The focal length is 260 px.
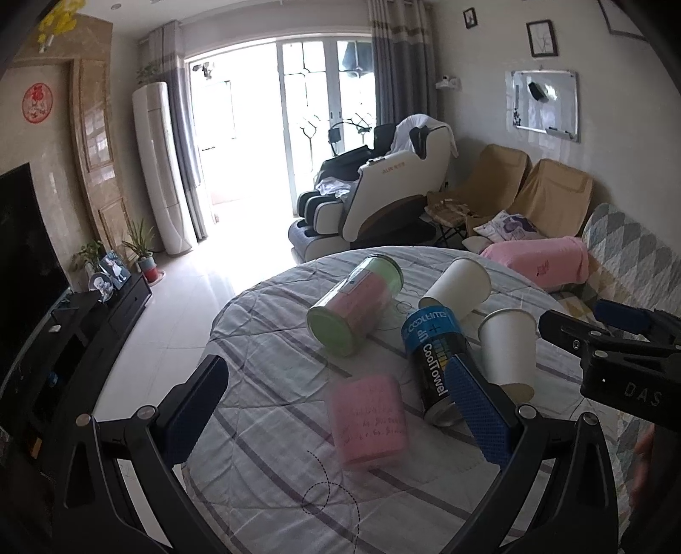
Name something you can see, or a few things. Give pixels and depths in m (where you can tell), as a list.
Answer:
- pink cup (368, 419): 0.167 m
- striped cloth (264, 434): 0.204 m
- TV cabinet (85, 332)

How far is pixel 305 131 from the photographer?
238.6 cm

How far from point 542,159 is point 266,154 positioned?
8.639 feet

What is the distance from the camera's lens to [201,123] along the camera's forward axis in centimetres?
230.9

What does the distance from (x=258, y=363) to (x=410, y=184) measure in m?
1.729

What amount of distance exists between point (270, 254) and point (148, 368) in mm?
1297

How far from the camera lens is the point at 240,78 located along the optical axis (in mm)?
2091

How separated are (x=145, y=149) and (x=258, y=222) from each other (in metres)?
1.448

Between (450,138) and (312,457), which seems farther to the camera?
(450,138)

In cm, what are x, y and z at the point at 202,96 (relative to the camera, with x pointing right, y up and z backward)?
(-149.6, 207.9, -214.5)

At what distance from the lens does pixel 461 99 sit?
1748 mm

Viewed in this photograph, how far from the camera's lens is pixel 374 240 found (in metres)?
1.846

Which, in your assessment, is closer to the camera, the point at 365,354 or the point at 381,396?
the point at 381,396

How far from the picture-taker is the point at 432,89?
6.509 feet

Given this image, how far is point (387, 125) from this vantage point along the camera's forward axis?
197.6 cm

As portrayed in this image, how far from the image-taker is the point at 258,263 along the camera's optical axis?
6.483 ft

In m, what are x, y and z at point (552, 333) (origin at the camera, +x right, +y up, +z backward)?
(0.126, -0.031, -0.110)
